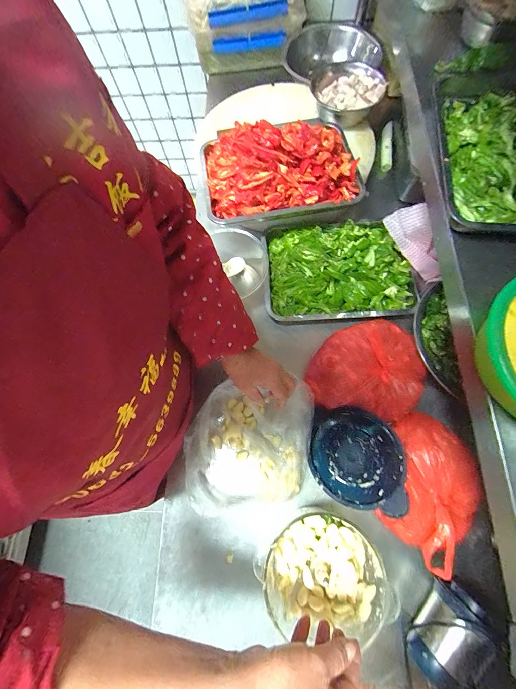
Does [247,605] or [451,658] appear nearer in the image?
[451,658]

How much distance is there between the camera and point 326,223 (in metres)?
0.641

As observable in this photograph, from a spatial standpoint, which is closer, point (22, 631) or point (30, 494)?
point (30, 494)

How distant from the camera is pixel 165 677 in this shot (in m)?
0.218

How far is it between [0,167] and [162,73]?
4.700 feet

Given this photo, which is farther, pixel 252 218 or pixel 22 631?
pixel 252 218

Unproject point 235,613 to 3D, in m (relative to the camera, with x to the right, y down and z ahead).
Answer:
(-0.039, 0.458, 0.448)

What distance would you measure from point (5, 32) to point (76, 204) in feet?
0.251

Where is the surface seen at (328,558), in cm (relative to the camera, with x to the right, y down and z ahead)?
(10.8, 32.9, 40.3)

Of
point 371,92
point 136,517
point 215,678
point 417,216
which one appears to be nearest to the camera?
point 215,678

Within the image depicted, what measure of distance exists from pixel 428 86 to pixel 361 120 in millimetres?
202

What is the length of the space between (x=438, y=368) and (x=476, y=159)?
36.4 centimetres

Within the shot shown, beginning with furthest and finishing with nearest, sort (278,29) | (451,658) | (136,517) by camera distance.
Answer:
1. (136,517)
2. (278,29)
3. (451,658)

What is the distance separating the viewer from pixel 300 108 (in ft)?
2.422

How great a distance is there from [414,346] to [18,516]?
60.2 cm

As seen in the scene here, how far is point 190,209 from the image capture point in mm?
346

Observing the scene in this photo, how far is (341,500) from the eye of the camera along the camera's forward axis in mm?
471

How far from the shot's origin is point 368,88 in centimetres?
68.1

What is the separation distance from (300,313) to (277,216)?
0.222 metres

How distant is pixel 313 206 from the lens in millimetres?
568

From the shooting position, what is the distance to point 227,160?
55.4 cm

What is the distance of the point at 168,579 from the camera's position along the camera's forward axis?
471 millimetres

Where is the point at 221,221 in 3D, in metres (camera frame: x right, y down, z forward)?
(-0.082, -0.272, 0.582)
